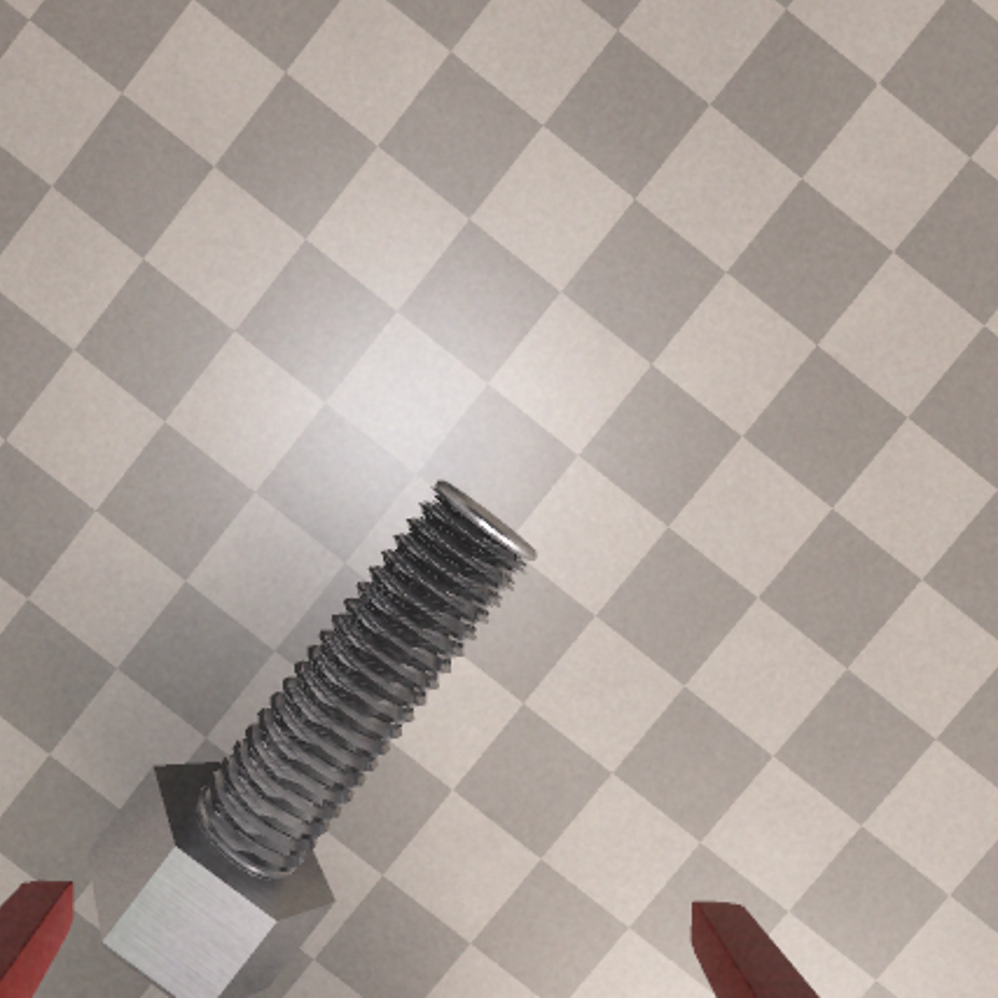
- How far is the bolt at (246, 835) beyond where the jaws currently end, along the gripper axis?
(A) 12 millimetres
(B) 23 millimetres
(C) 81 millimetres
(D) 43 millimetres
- (D)
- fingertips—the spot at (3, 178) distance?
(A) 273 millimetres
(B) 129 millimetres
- (B)
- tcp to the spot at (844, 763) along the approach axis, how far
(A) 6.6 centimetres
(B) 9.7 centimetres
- (A)
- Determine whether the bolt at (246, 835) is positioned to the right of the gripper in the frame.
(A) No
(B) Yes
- (A)
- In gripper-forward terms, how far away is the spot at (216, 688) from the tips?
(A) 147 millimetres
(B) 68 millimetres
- (B)
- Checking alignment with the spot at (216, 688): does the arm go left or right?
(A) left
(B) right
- (A)
